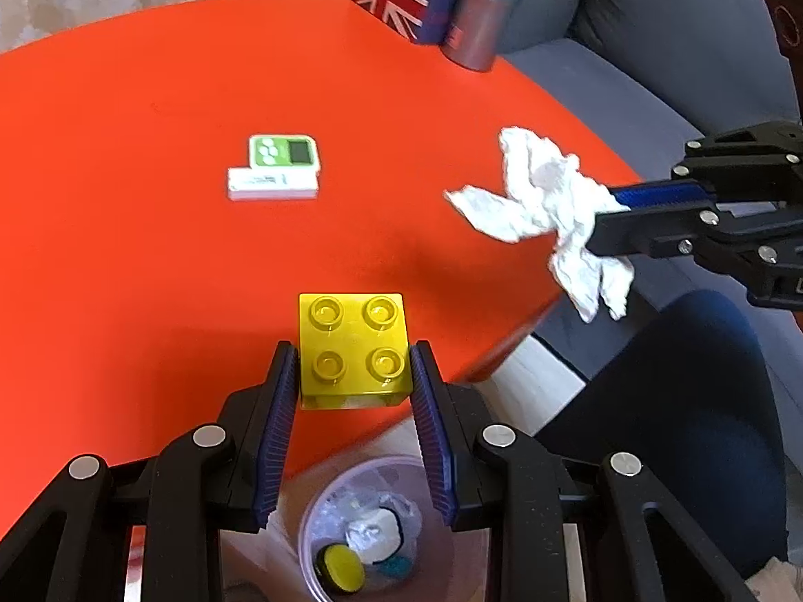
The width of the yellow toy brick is three centimetres.
